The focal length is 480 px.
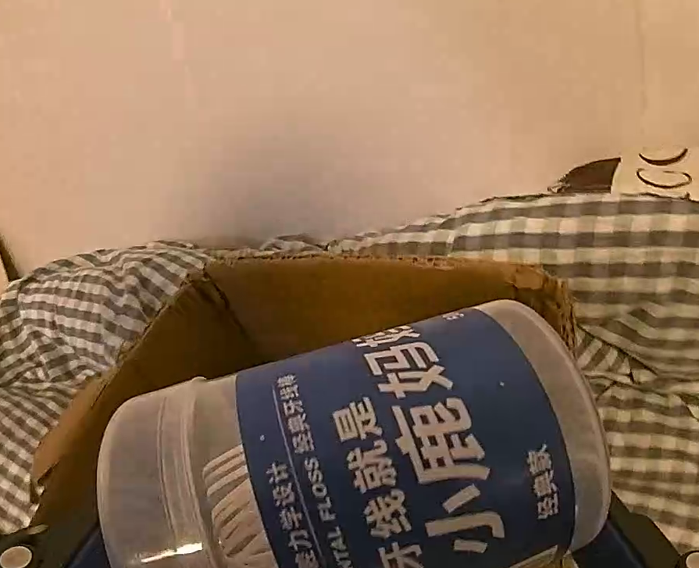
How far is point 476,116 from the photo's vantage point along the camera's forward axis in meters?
0.33

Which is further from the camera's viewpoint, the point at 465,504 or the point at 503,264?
the point at 503,264

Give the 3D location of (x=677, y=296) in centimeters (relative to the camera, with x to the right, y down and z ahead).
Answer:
(18.2, 0.4, 22.4)

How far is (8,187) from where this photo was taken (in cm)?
77.8

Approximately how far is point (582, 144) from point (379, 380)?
29.3 centimetres

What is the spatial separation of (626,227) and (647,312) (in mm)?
54

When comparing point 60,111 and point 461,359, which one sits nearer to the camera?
point 461,359

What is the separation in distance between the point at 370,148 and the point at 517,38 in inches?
6.03

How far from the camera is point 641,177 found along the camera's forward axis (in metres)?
0.23

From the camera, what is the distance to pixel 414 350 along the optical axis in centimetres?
9.3

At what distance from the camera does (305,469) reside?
0.245ft

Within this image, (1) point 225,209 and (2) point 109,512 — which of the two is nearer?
(2) point 109,512

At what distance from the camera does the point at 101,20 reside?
0.43m

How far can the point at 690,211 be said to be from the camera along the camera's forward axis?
20.3 centimetres

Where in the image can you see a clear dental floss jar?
(361, 485)

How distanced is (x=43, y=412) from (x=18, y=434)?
0.144 feet

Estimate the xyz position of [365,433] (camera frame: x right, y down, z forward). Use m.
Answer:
(0.003, 0.025, 0.078)

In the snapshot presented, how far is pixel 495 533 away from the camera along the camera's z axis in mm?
72
